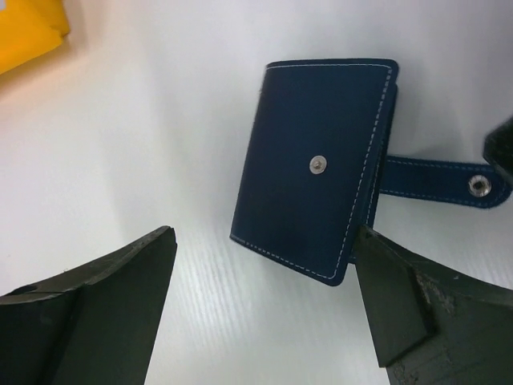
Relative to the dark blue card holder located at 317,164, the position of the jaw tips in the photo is lower.
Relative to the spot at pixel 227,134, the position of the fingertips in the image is lower.
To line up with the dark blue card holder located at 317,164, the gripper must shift right.
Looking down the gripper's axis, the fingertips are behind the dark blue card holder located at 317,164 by 2.6 centimeters.
